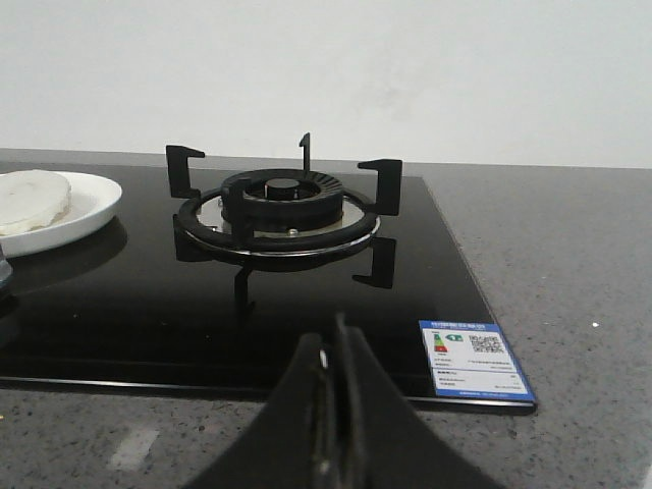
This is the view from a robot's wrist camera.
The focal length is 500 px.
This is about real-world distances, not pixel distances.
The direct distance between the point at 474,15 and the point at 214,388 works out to 59.0 cm.
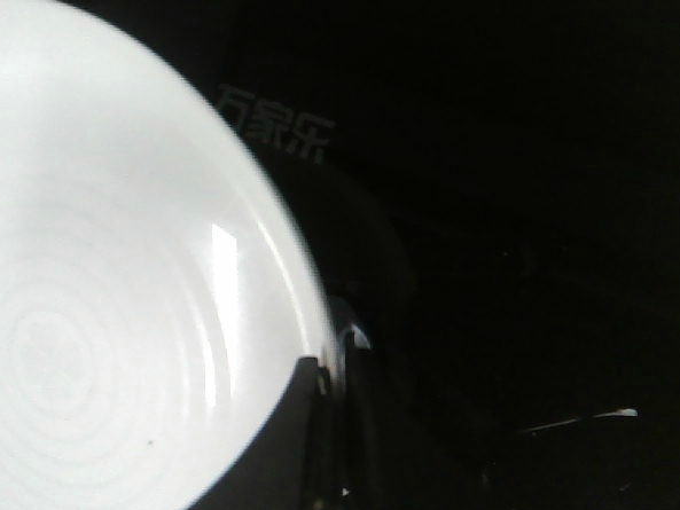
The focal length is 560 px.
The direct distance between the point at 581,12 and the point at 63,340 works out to 17.3 cm.
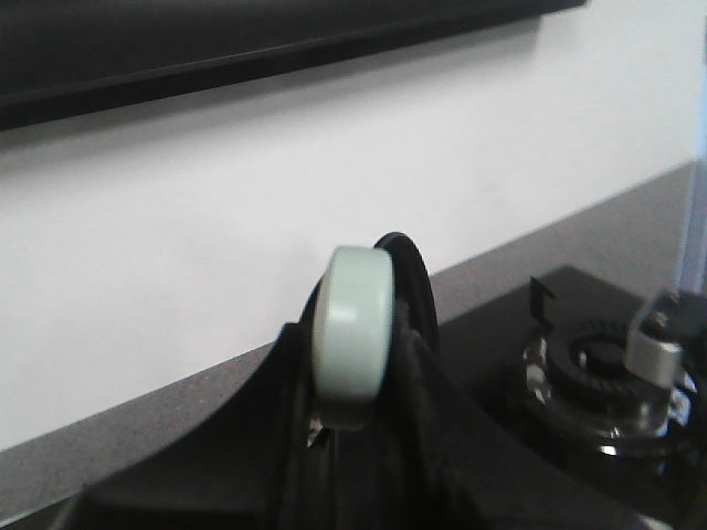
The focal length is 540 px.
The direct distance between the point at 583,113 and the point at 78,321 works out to 70.3 cm.
